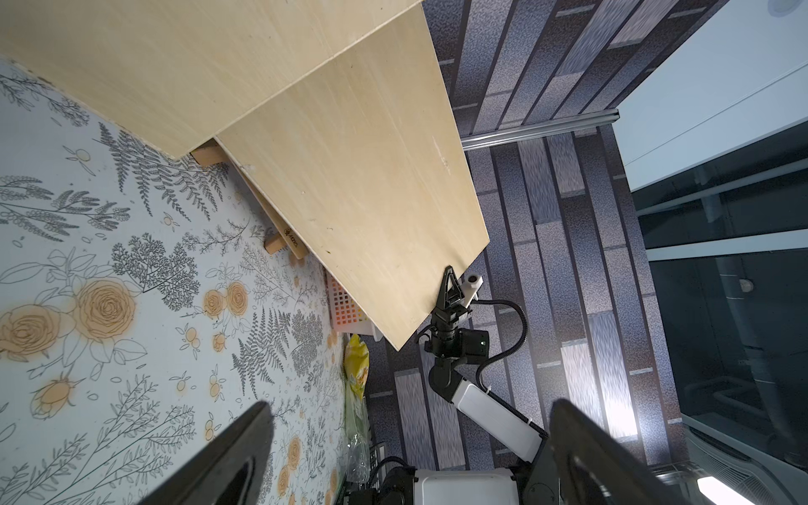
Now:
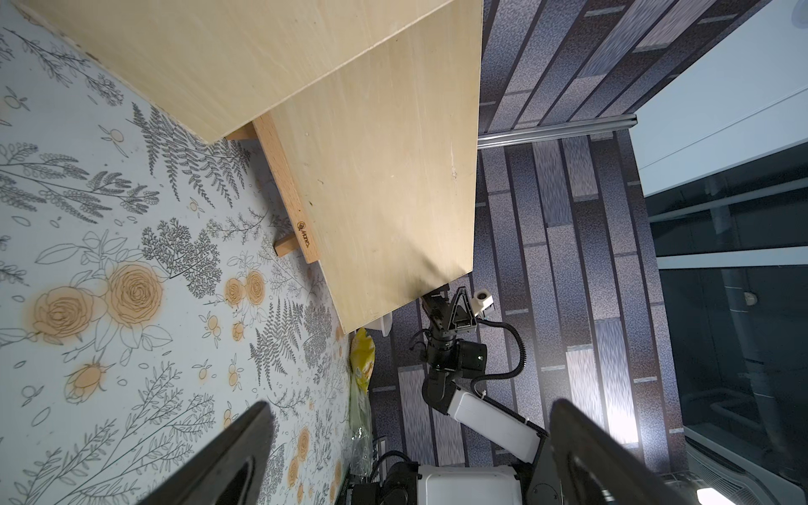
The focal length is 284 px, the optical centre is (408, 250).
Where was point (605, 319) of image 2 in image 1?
[598, 312]
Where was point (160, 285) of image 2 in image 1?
[133, 299]
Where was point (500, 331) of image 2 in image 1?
[495, 330]
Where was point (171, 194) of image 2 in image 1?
[143, 210]
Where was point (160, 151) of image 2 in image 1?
[130, 168]
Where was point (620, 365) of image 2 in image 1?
[615, 357]
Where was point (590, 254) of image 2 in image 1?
[580, 249]
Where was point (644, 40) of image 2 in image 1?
[617, 36]
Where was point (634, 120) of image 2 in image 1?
[616, 115]
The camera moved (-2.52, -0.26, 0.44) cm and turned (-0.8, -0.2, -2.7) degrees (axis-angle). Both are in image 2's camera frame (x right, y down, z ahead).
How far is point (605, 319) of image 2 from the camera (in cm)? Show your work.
Same point in image 1: (598, 312)
Lens distortion: small
Corrected for the turn = (598, 312) rotated by (0.8, 0.2, 2.7) degrees = (596, 317)
Parallax in x = 596 - 605 = -9 px, too small to triangulate
Estimated depth ≈ 86.4 cm
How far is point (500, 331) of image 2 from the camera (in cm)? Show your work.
Same point in image 1: (495, 330)
Lens distortion: small
Corrected for the turn = (495, 330) rotated by (0.8, 0.2, 2.7) degrees = (492, 330)
Parallax in x = 492 - 500 = -8 px, too small to triangulate
Estimated depth ≈ 87.4 cm
